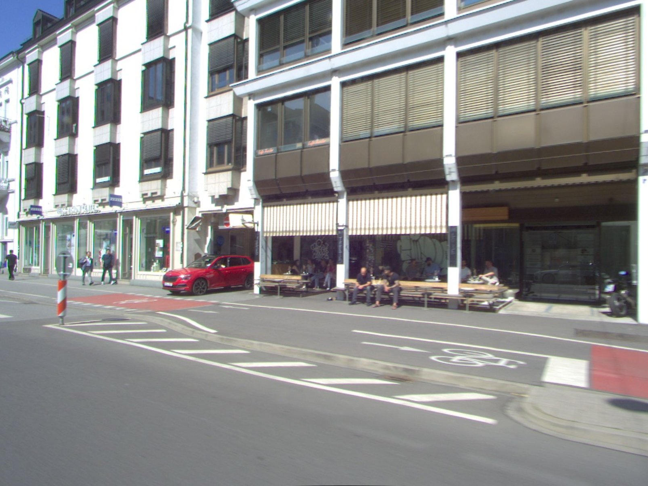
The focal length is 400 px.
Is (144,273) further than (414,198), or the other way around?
(144,273)

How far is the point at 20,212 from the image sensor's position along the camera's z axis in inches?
1139

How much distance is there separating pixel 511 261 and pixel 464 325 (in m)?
6.07

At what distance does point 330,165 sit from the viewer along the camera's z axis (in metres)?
13.8

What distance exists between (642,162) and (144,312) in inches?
514

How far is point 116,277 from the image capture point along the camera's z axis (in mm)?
21181

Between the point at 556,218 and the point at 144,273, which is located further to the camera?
the point at 144,273

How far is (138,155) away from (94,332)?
1500cm

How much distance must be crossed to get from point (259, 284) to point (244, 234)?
18.4 feet

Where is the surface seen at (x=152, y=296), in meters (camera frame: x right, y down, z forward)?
(-6.31, 1.91, 14.98)

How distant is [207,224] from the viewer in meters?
19.1

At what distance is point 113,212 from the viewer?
21768mm

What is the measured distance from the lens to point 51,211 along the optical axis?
26087 millimetres

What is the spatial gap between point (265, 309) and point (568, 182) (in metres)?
8.83

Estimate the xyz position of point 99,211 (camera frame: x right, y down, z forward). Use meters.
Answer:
(-12.03, -1.64, 22.07)

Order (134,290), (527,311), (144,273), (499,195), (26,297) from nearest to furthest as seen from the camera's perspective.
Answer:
(527,311) < (499,195) < (26,297) < (134,290) < (144,273)

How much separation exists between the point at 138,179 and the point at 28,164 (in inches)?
532

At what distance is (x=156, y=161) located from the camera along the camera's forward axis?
1974 cm

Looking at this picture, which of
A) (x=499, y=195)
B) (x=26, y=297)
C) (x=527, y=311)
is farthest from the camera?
(x=26, y=297)

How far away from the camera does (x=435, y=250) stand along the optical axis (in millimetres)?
14798

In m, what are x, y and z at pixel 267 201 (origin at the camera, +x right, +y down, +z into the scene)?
(-2.27, -1.61, 16.15)

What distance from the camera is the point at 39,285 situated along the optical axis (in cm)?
1878

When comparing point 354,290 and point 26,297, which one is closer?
point 354,290
